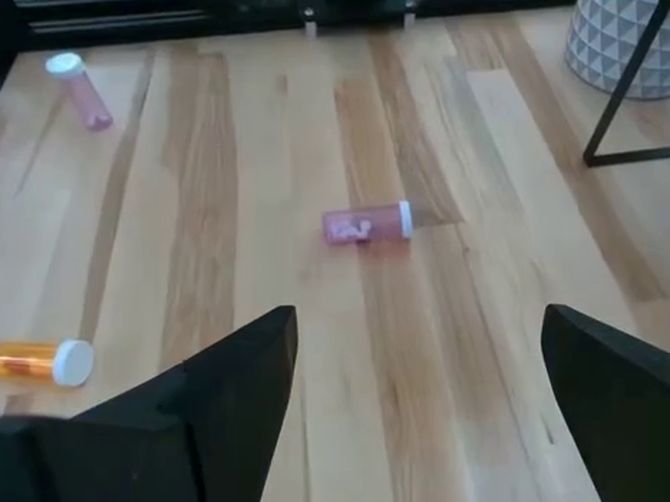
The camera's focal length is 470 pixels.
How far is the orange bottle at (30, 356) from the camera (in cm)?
27.9
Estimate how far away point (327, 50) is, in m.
0.494
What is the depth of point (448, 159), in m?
0.395
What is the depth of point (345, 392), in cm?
28.2
